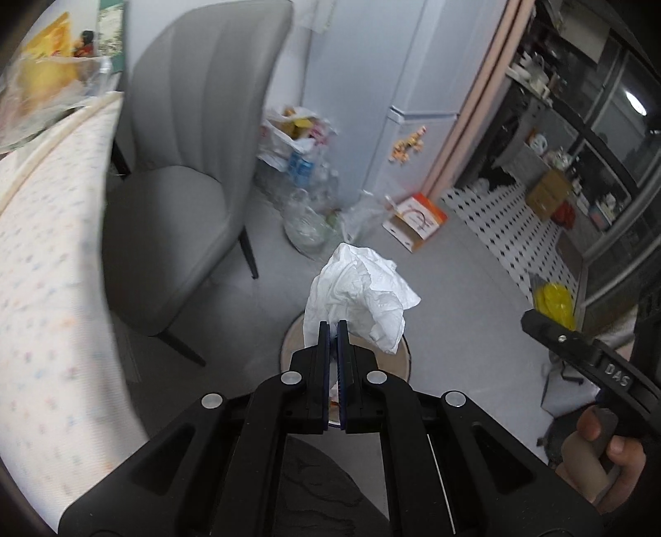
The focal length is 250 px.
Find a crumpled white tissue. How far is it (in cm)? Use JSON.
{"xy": [360, 289], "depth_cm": 13.8}
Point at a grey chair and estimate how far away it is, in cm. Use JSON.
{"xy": [186, 186], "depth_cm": 54.5}
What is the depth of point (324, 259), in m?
1.011
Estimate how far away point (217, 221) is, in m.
0.505
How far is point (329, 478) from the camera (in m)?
0.237
